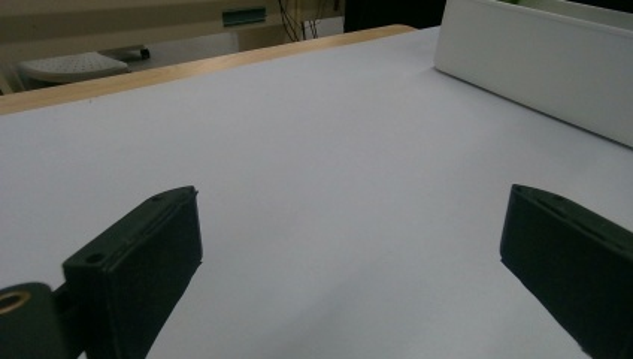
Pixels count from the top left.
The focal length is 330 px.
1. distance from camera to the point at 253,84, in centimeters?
approx. 36.2 cm
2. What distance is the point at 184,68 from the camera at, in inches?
approx. 17.0 in
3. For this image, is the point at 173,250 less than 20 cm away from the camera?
yes
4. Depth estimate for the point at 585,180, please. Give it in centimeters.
approx. 26.7 cm
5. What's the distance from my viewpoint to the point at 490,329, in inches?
approx. 6.4 in
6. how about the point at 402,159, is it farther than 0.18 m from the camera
yes
